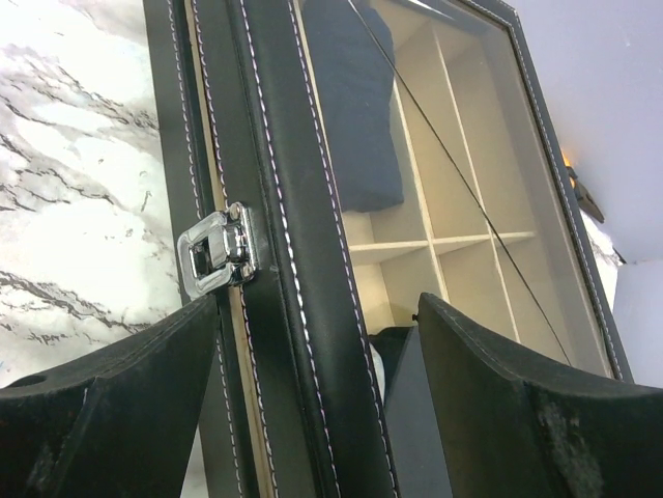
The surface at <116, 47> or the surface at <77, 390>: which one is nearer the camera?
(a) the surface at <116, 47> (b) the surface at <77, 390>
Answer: (b)
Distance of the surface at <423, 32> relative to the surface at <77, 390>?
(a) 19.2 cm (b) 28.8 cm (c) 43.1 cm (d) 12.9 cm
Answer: (b)
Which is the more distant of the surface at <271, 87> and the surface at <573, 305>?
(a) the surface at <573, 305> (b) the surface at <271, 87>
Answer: (a)
